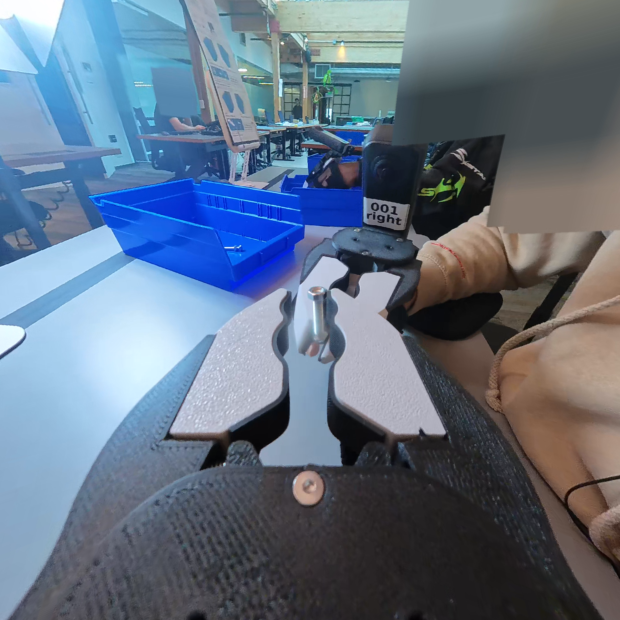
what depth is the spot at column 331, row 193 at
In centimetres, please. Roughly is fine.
~63 cm.

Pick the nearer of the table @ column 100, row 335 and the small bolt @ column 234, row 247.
The table.

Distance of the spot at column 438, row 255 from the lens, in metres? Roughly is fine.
~0.32 m.

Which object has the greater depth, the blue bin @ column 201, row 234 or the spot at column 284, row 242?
The spot at column 284, row 242.

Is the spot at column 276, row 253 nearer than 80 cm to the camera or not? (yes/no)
Yes.

